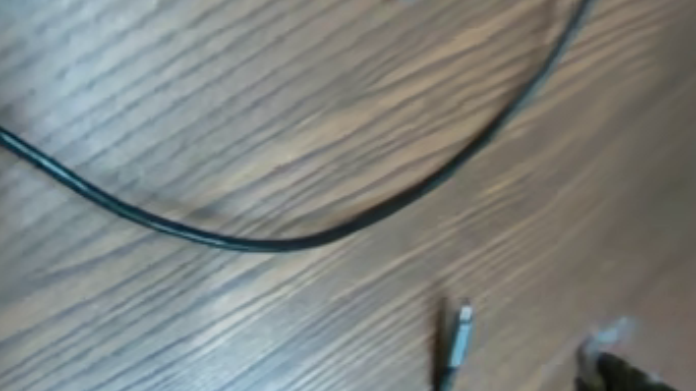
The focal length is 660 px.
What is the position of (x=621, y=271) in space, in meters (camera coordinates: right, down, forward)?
(0.138, 0.038, 0.355)

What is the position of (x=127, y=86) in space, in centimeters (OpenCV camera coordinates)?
(-7.7, -3.8, 22.1)

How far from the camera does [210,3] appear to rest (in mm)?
231

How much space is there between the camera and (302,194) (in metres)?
0.260

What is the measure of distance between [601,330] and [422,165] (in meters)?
0.142

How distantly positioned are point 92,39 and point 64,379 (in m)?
0.117

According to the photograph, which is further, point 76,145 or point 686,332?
point 686,332

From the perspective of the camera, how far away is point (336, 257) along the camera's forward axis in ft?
0.889

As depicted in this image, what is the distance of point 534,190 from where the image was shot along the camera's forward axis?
1.045ft

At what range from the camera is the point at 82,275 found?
0.729 feet

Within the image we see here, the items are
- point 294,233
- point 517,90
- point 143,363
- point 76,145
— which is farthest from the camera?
point 517,90

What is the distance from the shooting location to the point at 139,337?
235 mm

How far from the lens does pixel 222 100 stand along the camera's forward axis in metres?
0.238

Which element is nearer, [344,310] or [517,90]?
[344,310]

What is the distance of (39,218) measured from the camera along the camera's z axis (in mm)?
213

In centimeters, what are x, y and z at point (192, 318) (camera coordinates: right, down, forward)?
(-5.8, 4.5, 24.4)

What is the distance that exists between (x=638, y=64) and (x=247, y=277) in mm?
226

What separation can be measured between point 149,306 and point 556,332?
0.202 m

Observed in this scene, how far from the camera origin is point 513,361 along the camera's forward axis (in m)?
0.327

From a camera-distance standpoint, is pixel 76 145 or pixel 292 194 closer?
pixel 76 145

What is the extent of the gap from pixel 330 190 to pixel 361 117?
0.105 feet

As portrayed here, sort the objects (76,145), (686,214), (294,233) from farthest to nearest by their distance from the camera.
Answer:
(686,214) → (294,233) → (76,145)

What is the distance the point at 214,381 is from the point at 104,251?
6.7 cm
